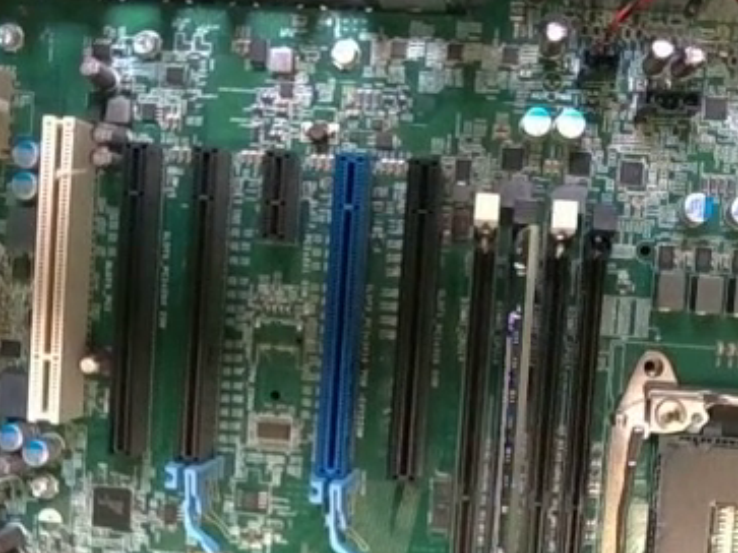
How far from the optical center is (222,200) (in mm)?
232

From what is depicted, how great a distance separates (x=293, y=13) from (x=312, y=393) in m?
0.110

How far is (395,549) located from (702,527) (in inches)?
3.48

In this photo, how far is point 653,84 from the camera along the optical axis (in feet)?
0.724

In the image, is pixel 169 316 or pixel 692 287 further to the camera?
pixel 169 316

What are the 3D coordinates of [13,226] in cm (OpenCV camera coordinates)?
(-10.4, -1.4, 24.5)

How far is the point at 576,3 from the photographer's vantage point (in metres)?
0.224

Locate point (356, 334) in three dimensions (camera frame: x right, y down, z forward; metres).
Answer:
(-0.003, 0.017, 0.228)

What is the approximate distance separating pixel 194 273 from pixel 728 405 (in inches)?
6.11

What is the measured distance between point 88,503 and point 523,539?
0.131 metres

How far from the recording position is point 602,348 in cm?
22.2

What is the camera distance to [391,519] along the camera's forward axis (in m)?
0.231

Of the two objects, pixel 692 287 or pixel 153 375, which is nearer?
pixel 692 287

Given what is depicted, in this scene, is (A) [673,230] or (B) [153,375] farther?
(B) [153,375]

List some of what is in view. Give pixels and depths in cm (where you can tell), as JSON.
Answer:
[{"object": "ram", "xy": [519, 434]}, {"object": "green motherboard", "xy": [295, 332], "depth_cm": 23.6}]

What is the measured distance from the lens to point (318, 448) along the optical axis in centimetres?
22.8

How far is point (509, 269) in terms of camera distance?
8.82 inches

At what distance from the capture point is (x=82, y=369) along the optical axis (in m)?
0.232
